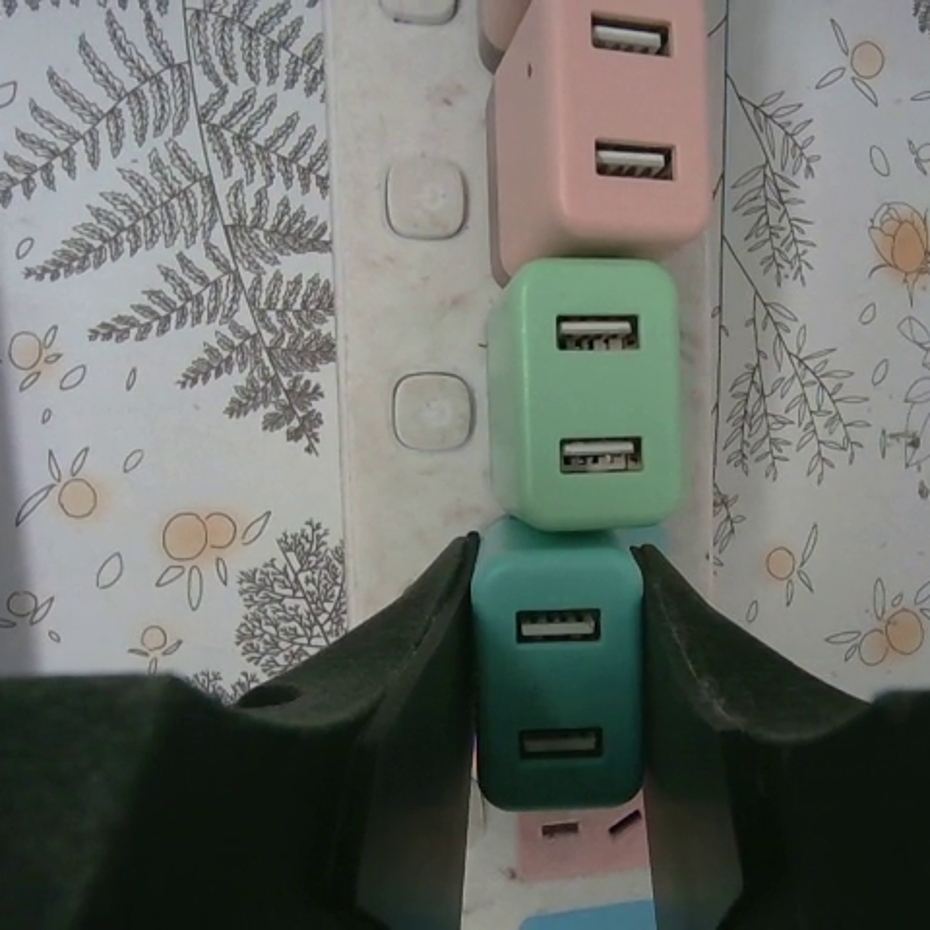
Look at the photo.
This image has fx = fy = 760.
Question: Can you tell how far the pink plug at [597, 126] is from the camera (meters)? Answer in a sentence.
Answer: From the lens, the pink plug at [597, 126] is about 0.107m away.

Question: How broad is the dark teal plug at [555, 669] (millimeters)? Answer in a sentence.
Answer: To fit around the dark teal plug at [555, 669], the fingers should spread 24mm.

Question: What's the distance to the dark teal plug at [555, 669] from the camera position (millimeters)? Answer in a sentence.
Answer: Along the camera's viewing axis, the dark teal plug at [555, 669] is 113mm out.

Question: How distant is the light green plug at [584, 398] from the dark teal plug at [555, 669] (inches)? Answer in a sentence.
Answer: Measured in 3D, the distance from the dark teal plug at [555, 669] to the light green plug at [584, 398] is 1.6in.

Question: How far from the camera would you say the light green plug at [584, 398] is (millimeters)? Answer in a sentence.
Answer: In camera coordinates, the light green plug at [584, 398] has a depth of 111mm.

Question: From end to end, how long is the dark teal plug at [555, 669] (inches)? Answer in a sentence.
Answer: The longest side of the dark teal plug at [555, 669] is approximately 1.6in.

